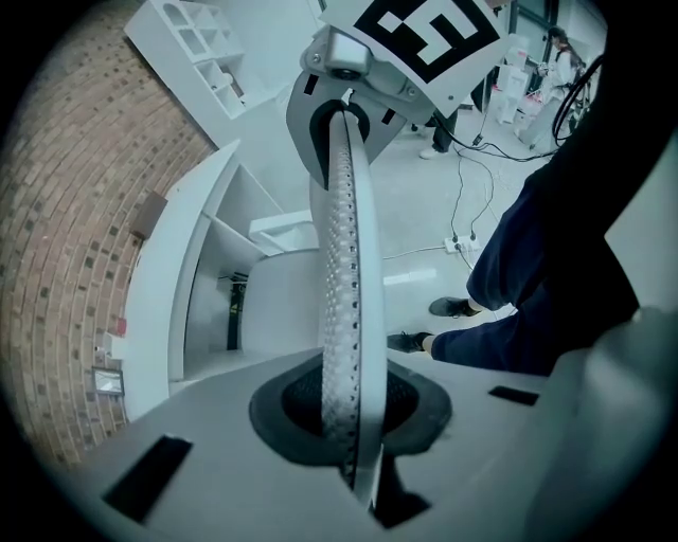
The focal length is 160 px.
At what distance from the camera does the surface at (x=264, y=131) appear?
Maybe 33.8 in.

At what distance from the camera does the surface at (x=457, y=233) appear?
Maybe 33.8 in.

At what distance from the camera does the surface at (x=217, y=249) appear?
Maybe 24.8 in.

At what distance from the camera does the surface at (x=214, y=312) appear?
Maybe 31.2 in.

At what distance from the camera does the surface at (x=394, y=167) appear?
Maybe 45.1 in.

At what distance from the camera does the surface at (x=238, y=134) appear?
Maybe 32.8 in.

